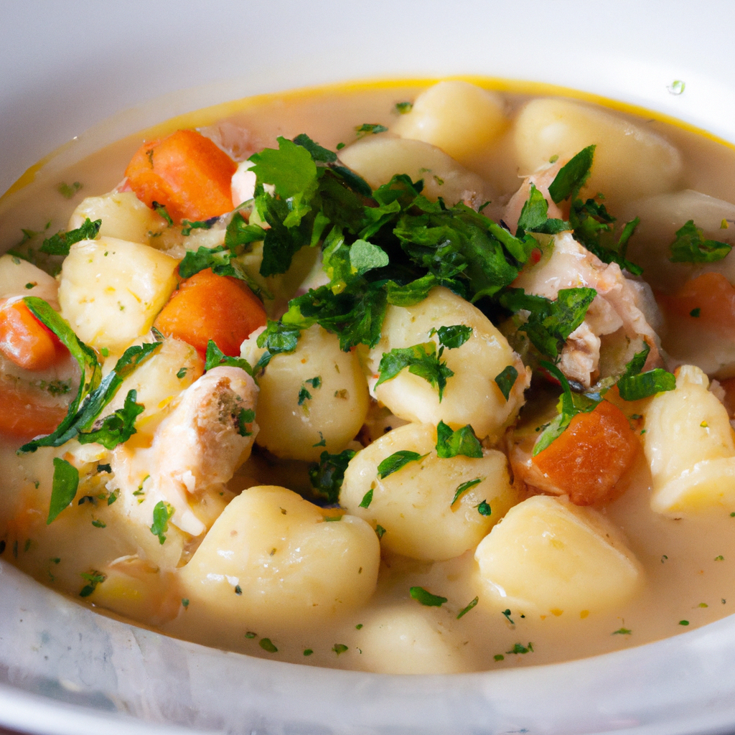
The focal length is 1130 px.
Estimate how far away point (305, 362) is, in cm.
21.4
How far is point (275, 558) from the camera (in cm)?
19.7
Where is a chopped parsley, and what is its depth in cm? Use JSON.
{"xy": [550, 315], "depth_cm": 21.9}
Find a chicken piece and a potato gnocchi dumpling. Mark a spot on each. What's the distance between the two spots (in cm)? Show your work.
Chicken piece: pixel (192, 452), depth ≈ 20.5 cm
Potato gnocchi dumpling: pixel (280, 563), depth ≈ 19.7 cm
Difference in the image plane ≈ 2.5 cm
Depth difference = 20.5 − 19.7 = 0.8 cm
Distance = √(difference in the image plane² + depth difference²) = √(2.5² + 0.8²) = 2.6 cm
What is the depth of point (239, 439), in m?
0.210
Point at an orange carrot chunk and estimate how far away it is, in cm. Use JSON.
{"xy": [211, 312], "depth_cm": 22.6}
